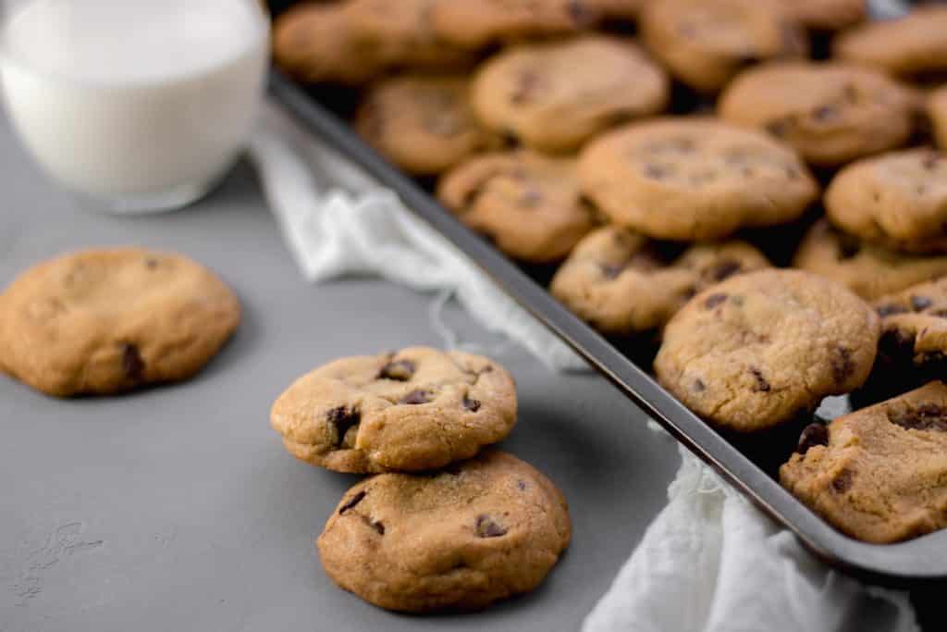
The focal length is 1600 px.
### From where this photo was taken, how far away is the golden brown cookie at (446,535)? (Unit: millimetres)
About 432 mm from the camera.

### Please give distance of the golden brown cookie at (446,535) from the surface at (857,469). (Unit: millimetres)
It comes to 112 mm.

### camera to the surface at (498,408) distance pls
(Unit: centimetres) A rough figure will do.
I'd estimate 46 cm.

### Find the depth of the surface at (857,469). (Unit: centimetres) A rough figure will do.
Roughly 43 cm.

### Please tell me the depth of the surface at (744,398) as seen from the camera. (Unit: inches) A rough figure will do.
18 in.

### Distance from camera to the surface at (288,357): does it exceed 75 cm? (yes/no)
no

